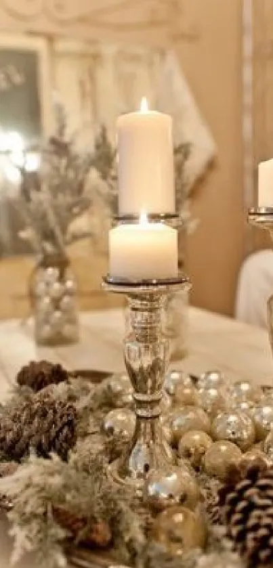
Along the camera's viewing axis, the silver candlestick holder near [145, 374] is 125 centimeters out.
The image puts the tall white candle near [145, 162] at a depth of 125 centimeters.
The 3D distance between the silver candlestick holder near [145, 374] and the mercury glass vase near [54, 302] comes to 102 centimeters.
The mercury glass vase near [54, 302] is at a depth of 226 centimeters.
